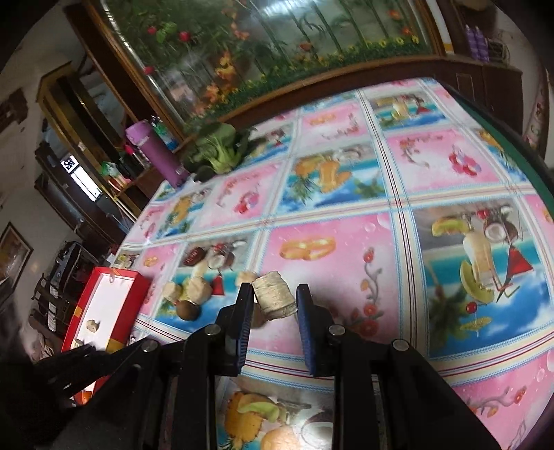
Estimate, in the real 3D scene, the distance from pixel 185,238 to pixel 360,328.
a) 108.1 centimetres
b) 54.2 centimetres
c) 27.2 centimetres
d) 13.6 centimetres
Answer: c
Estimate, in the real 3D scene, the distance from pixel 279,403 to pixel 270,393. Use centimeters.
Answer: 1.0 centimetres.
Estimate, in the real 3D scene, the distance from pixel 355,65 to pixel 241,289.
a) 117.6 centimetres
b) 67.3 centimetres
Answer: a
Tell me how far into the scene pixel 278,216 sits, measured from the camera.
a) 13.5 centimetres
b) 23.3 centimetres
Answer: b
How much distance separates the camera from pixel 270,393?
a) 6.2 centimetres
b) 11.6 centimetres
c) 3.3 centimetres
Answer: b
